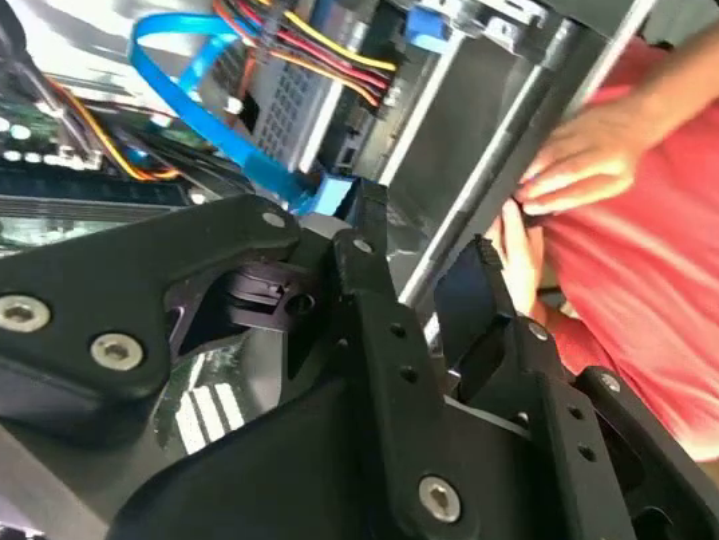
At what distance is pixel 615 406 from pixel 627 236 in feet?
2.253

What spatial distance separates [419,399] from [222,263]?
1.59 inches

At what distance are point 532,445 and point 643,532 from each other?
28 millimetres

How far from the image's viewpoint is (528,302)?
0.643 m

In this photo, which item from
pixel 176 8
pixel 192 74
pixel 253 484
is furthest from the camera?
pixel 176 8

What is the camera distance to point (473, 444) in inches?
3.20

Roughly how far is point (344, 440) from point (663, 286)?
2.356ft

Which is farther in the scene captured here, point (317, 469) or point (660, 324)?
point (660, 324)

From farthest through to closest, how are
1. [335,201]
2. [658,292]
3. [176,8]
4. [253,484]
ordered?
[658,292] > [176,8] > [335,201] > [253,484]

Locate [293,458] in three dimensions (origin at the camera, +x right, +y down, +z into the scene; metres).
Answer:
(-0.008, 0.024, 0.067)

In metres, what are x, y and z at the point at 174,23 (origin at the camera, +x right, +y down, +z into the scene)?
(-0.067, -0.089, 0.193)

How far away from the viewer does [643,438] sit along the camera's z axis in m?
0.097

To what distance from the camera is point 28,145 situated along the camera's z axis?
0.289m

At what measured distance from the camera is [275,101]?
24.7 centimetres

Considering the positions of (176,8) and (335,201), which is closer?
(335,201)

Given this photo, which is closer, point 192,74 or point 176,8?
point 192,74

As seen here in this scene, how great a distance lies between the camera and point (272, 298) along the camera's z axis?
4.47 inches

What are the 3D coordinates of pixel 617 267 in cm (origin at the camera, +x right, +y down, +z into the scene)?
(36.0, -0.4, 72.3)

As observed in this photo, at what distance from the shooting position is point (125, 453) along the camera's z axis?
67 mm

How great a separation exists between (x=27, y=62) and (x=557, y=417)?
0.783 feet

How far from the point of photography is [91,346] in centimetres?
6.5

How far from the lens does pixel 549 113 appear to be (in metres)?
0.235

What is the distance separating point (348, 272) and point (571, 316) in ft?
2.636
